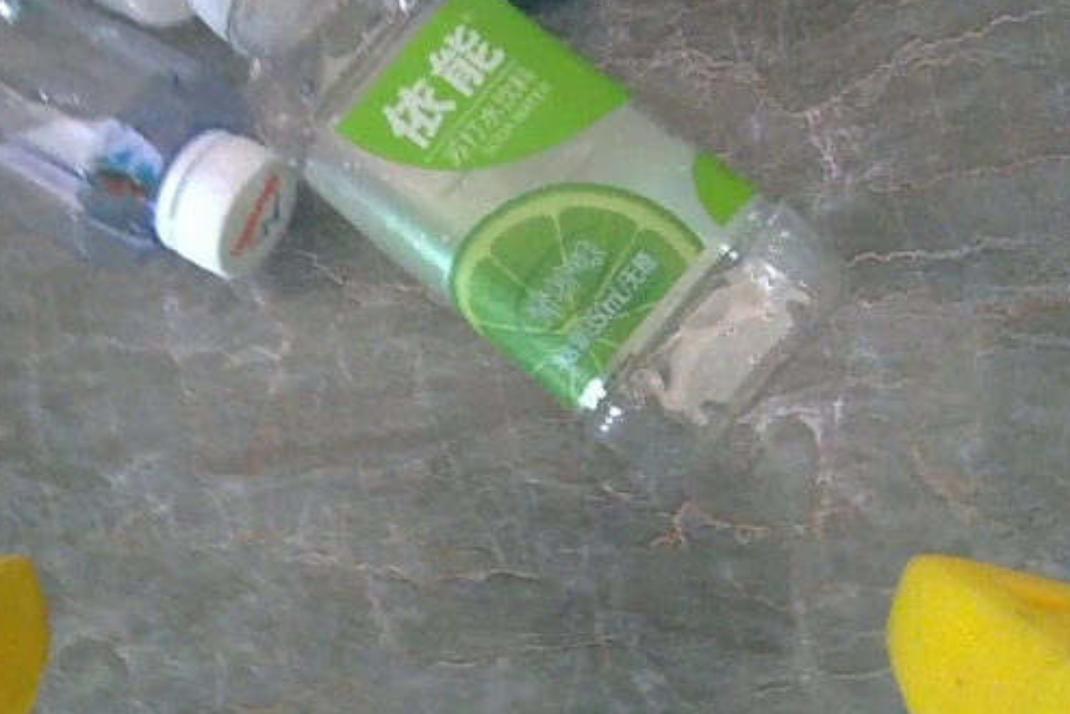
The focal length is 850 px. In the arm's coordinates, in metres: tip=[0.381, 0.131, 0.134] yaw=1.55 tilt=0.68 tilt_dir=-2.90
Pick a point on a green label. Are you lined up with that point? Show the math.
Green label: at (482, 90)
Spot straight below the gripper: (565, 518)
Gap right in the image ≈ -0.009 m
Gap up in the image ≈ 0.085 m
Image right, in the arm's axes = (cos(yaw), sin(yaw)) = (cos(1.55), sin(1.55)) = (0.021, 1.000)
Image up, in the arm's axes = (-sin(yaw), cos(yaw)) = (-1.000, 0.021)
Move = gap right × image right + gap up × image up = -0.009 × (0.021, 1.000) + 0.085 × (-1.000, 0.021) = (-0.085, -0.007) m
New position = tip + move = (0.381, 0.131) + (-0.085, -0.007) = (0.296, 0.124) m
Distance to move = √((-0.085)² + (-0.007)²) = 0.085 m
Lined up (within 0.02 m)? 0.085 ≥ 0.02, so no
